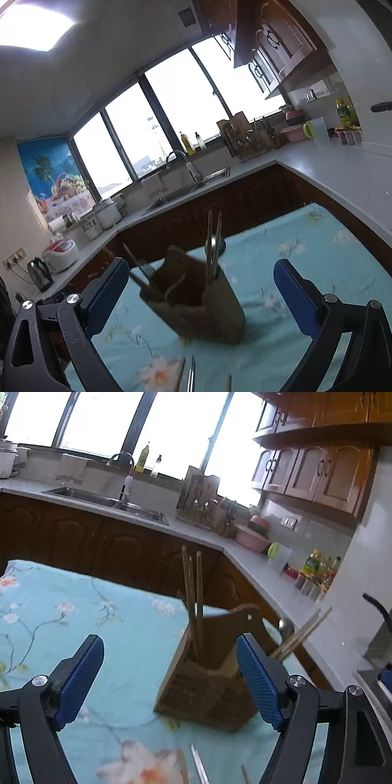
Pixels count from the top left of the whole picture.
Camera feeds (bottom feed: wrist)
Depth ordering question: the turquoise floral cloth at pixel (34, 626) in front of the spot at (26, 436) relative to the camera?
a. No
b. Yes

b

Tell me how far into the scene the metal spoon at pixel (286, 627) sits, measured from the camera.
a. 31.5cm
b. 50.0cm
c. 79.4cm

a

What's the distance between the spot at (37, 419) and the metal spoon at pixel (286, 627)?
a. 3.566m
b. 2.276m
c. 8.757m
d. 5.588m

b

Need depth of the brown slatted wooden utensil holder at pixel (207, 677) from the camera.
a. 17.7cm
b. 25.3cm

b

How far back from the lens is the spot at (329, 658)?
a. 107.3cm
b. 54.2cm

b

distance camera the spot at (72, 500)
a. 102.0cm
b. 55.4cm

a

